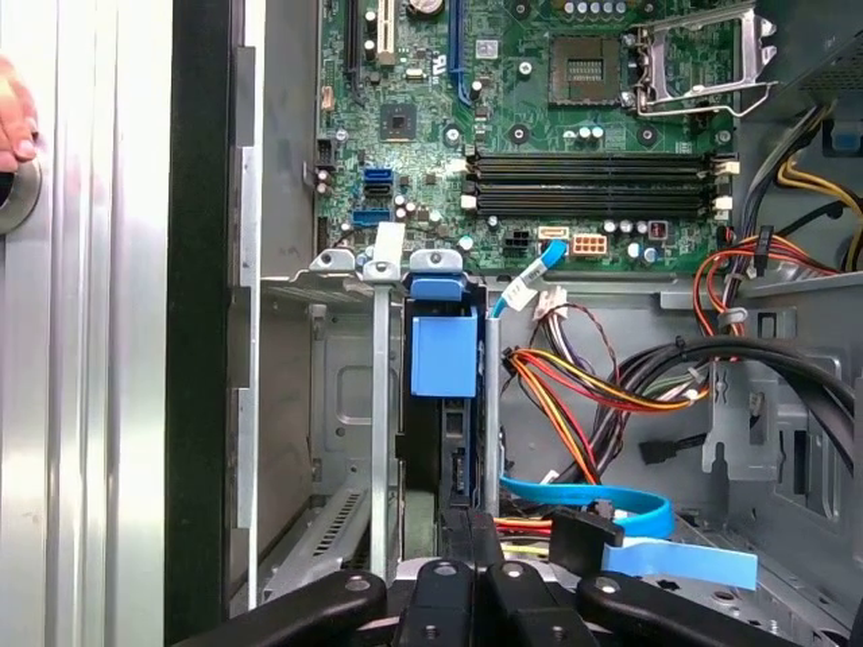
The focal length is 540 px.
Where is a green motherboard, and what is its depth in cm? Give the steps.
Pixel: (429, 111)
Endpoints: (318, 136), (732, 136)
Apparent size = 732 - 318 = 414 px
Real size: about 24.2 cm
Depth = focal length * real size / apparent size = 540 * 24.2 / 414 = 31.6 cm
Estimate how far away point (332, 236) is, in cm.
31.8
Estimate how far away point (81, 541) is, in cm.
34.2
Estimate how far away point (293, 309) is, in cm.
28.7
